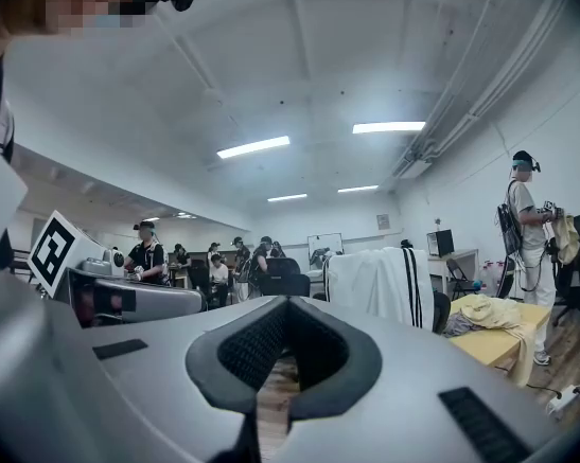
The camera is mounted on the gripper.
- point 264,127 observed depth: 3.0 meters
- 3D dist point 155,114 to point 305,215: 5.3 meters
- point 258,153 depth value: 3.7 meters
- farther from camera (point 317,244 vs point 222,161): point 317,244
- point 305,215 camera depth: 5.9 meters
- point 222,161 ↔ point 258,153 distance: 1.1 meters
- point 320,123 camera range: 3.0 meters
